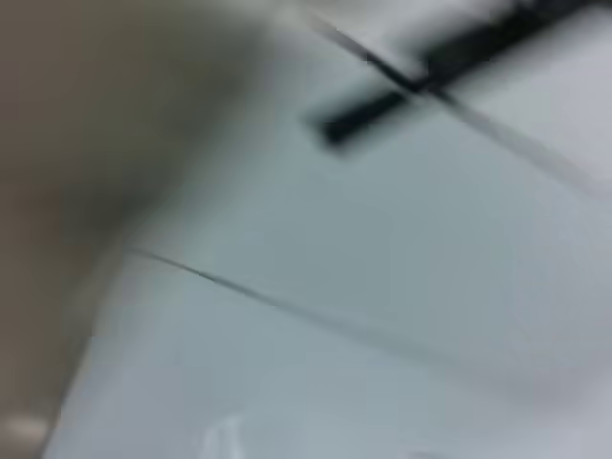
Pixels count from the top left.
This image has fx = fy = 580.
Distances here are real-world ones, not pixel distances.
Straight-line distance, point [356, 263] to point [146, 255]: 0.212 meters.
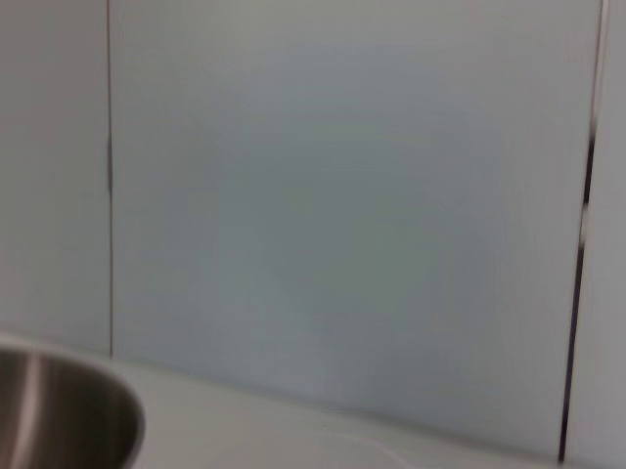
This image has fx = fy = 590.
Straight-line distance, point [604, 255] to point [37, 244]: 0.517 meters.
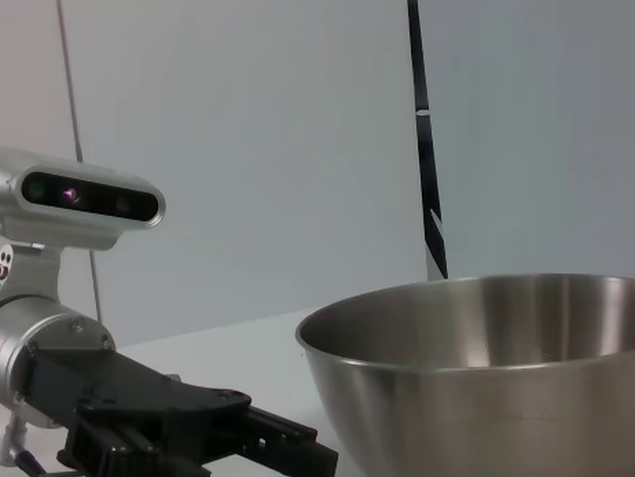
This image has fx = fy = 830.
Straight-line distance, point [612, 462] to point [340, 463]: 0.177 meters.
